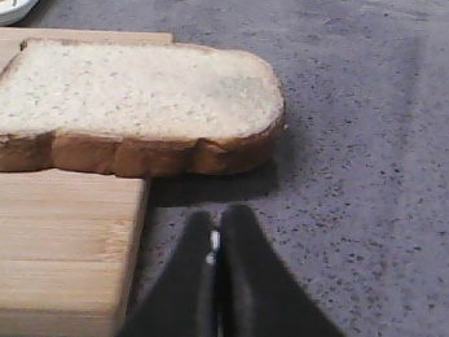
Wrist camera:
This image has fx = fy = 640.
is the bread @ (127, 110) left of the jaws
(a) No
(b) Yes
(b) Yes
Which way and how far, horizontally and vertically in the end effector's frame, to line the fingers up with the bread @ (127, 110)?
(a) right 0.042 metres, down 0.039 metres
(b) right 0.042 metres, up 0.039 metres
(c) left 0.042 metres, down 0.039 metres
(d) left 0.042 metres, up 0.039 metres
(c) left 0.042 metres, down 0.039 metres
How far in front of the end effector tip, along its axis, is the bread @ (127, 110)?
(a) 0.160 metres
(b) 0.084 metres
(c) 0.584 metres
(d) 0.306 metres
(a) 0.160 metres
